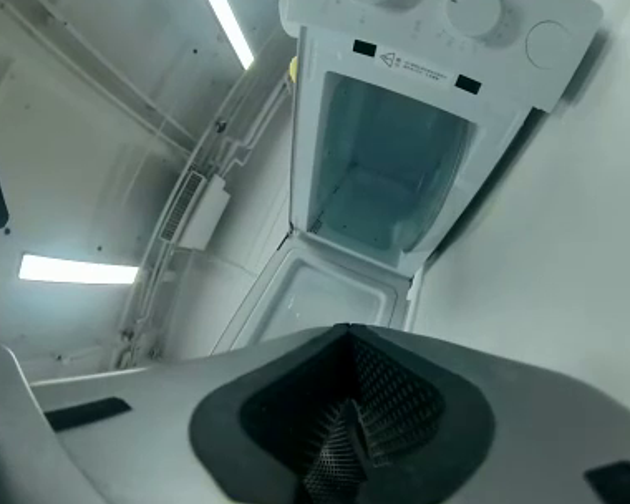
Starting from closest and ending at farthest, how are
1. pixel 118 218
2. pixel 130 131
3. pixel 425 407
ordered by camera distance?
1. pixel 425 407
2. pixel 130 131
3. pixel 118 218

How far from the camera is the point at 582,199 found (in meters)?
0.109

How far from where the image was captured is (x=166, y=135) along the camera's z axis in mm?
2729

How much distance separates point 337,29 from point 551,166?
0.216m

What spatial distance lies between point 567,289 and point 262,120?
12.846ft

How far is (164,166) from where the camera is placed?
2896 millimetres

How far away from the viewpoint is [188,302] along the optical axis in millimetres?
3768

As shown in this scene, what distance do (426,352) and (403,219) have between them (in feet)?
1.499

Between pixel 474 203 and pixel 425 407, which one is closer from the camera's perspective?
pixel 425 407

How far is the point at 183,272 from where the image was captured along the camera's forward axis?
371.0cm

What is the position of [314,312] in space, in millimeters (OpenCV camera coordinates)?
(-2, 96, 398)

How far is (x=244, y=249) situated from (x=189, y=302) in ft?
4.048

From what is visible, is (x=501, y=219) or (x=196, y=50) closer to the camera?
(x=501, y=219)

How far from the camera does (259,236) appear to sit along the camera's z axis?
3594 millimetres

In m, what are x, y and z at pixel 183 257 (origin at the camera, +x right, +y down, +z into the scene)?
(-1.946, 0.123, 3.591)

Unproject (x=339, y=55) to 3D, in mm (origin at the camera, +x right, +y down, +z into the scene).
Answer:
(19, -192, 200)

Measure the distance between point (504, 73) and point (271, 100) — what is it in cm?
388.4

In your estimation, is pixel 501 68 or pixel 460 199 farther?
pixel 460 199

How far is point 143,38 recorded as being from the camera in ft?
5.951

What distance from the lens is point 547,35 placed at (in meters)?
0.088

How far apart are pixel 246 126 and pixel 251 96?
44.7cm

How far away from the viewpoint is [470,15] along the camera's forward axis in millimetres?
99

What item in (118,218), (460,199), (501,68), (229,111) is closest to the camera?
(501,68)
